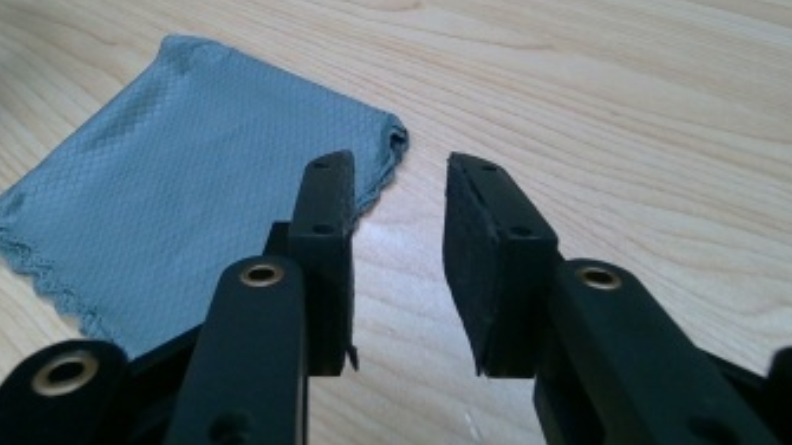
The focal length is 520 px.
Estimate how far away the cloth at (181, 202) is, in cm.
18.8
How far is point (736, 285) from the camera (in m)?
0.149
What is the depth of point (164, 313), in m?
0.161
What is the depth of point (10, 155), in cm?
21.8
